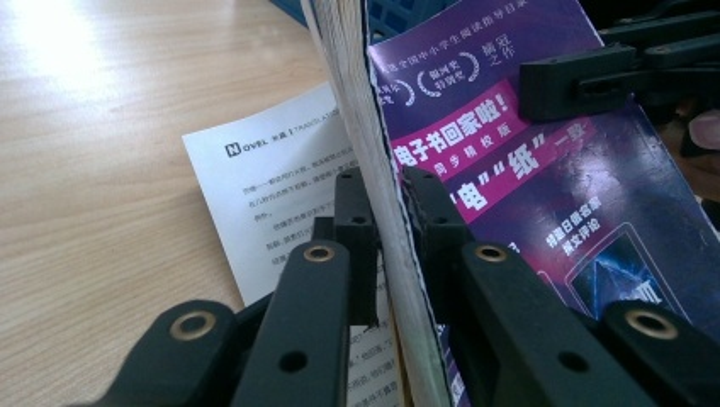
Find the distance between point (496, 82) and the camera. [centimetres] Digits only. 16.0
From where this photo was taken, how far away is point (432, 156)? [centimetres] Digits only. 15.0
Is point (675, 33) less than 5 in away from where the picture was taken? No
